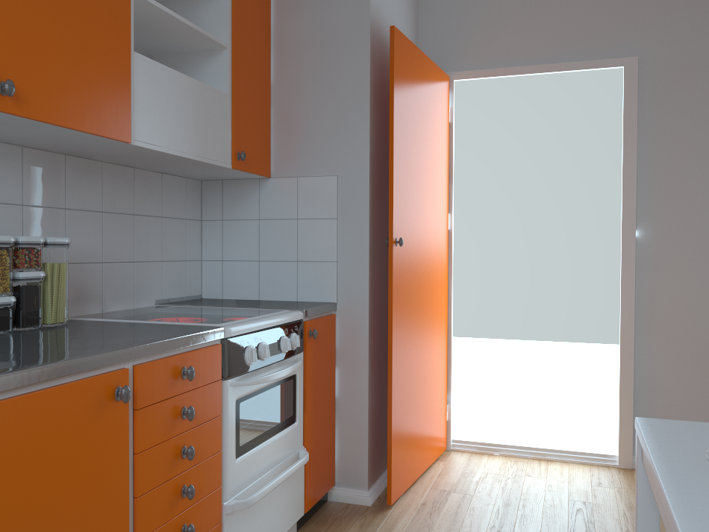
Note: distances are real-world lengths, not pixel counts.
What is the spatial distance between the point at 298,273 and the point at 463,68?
1540 millimetres

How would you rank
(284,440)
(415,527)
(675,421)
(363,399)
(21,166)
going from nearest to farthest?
1. (675,421)
2. (21,166)
3. (284,440)
4. (415,527)
5. (363,399)

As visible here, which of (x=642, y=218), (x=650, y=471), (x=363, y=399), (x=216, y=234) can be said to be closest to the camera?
(x=650, y=471)

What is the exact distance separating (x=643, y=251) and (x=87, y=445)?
283 centimetres

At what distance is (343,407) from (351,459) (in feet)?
0.74

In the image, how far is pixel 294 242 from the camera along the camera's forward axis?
2.92 meters

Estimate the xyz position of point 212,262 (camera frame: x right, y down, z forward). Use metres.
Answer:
(-0.66, -0.02, 3.05)

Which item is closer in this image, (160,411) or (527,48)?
(160,411)

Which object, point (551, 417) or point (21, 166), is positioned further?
point (551, 417)

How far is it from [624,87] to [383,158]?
1.31 metres

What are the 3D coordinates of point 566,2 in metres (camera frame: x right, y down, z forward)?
(1.09, -1.36, 3.42)

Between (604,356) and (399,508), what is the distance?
40.1 ft

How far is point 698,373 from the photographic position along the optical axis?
3268 mm

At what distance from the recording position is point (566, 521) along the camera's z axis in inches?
105

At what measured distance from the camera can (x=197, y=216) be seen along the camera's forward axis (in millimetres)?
3034

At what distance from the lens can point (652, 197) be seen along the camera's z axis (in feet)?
10.9

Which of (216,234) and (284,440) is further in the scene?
(216,234)

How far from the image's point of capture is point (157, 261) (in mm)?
2746

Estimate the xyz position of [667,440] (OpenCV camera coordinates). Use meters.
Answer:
(0.53, 0.29, 1.12)

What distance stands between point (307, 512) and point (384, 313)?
0.94m

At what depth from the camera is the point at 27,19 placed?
5.29 ft

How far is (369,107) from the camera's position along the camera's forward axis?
2.81 m

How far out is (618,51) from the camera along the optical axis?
335cm
